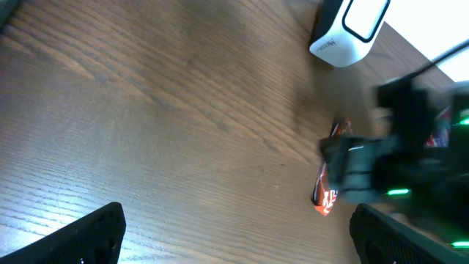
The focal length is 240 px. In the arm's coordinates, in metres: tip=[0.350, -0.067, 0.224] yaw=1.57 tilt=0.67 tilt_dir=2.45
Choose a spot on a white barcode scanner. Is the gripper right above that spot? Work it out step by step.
White barcode scanner: pixel (349, 21)
Going straight down, the gripper lands at: (153, 165)
Error right in the picture ≈ 0.263 m
Error up in the picture ≈ 0.213 m
Picture right, in the arm's axes = (cos(yaw), sin(yaw)) = (cos(1.57), sin(1.57)) = (0.001, 1.000)
Picture up, in the arm's axes = (-sin(yaw), cos(yaw)) = (-1.000, 0.001)
Move = error right × picture right + error up × picture up = 0.263 × (0.001, 1.000) + 0.213 × (-1.000, 0.001) = (-0.213, 0.263) m
New position = tip + move = (0.350, -0.067) + (-0.213, 0.263) = (0.137, 0.196) m
Distance to move = √((-0.213)² + 0.263²) = 0.338 m
Lined up (within 0.02 m)? 0.338 ≥ 0.02, so no
